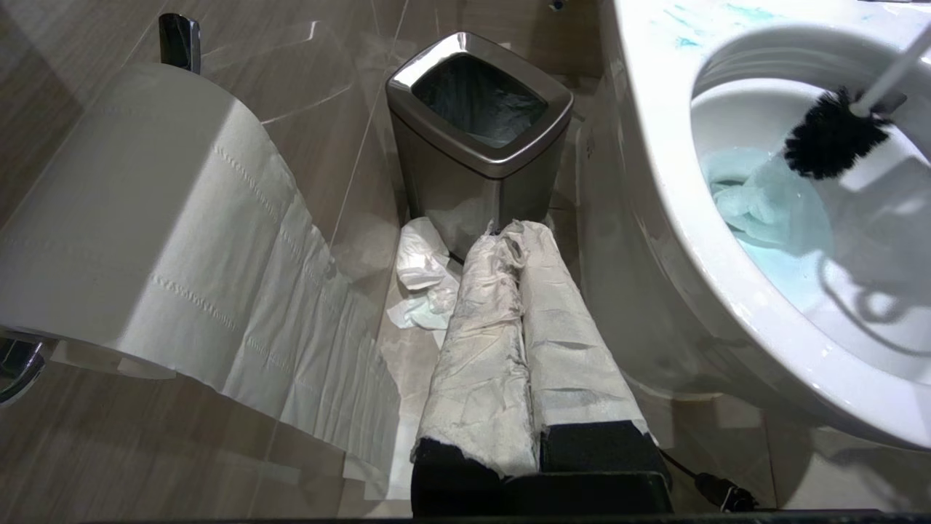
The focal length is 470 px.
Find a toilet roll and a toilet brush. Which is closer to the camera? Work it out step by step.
Toilet roll: at (169, 270), depth: about 15.5 cm
Toilet brush: at (838, 133), depth: about 52.8 cm
Compare the depths: 15.5 < 52.8
Answer: toilet roll
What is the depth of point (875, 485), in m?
0.707
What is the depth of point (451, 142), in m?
0.591
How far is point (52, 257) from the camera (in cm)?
13.8
